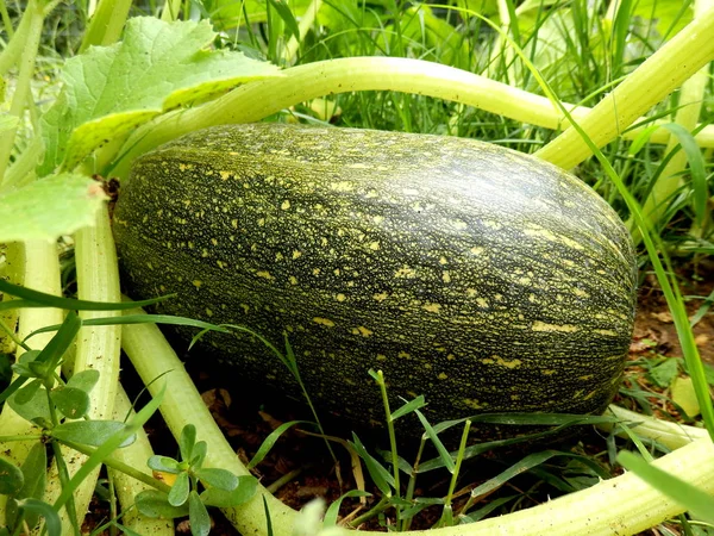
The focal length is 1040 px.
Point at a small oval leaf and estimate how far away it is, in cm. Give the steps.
Pixel: (87, 431)
Edge pixels: (52, 434), (125, 427)
Apparent size = √((125 - 52)² + (434 - 427)²) = 73 px
Actual size ≈ 3.3 cm
Distance = focal length × actual size / apparent size = 1040 × 3.3 / 73 = 47.0 cm
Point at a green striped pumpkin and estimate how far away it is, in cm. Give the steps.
Pixel: (386, 267)
Edge pixels: (118, 210), (632, 317)
Apparent size = √((632 - 118)² + (317 - 210)²) = 525 px
Actual size ≈ 28.8 cm
Distance = focal length × actual size / apparent size = 1040 × 28.8 / 525 = 57.1 cm
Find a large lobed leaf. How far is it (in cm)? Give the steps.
Pixel: (138, 86)
Edge pixels: (43, 129), (238, 53)
Apparent size = √((238 - 43)² + (129 - 53)²) = 209 px
Actual size ≈ 10.1 cm
Distance = focal length × actual size / apparent size = 1040 × 10.1 / 209 = 50.3 cm
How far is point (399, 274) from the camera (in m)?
0.552
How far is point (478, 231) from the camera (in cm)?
55.5
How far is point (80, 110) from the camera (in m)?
0.502
